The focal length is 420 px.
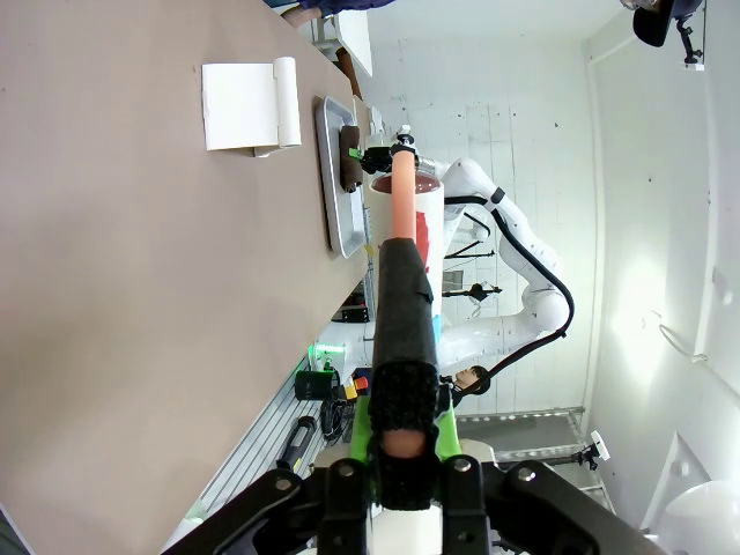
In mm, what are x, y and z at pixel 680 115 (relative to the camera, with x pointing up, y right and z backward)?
(1153, 1881, -1942)

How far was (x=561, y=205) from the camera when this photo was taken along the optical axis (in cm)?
363.0

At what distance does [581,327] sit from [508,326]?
331.9 centimetres

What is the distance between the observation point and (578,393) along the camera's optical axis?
158.79 inches

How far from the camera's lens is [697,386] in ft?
6.393

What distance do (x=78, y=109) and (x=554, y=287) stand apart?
929mm

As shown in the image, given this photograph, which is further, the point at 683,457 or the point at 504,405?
the point at 504,405

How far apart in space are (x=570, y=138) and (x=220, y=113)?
3.855 m

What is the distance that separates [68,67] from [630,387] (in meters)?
3.647

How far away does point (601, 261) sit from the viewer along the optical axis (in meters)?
3.578

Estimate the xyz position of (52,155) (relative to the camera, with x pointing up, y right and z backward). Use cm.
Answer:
(9.8, -22.1, -21.0)

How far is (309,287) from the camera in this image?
74.7cm

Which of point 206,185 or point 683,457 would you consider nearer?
point 206,185

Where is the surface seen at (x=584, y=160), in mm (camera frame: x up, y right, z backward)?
(1316, 1936, -3464)

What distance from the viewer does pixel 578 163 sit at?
3.488m

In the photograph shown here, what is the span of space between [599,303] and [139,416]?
419.1 cm

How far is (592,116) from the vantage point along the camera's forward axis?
3334 millimetres

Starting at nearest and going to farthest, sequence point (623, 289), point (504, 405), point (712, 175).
1. point (712, 175)
2. point (623, 289)
3. point (504, 405)

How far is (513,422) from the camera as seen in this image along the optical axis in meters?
4.218

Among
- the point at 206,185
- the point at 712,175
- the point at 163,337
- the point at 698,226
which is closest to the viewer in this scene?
the point at 163,337

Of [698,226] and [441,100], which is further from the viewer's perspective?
[441,100]

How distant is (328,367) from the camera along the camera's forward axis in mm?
1140

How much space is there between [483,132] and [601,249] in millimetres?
1567
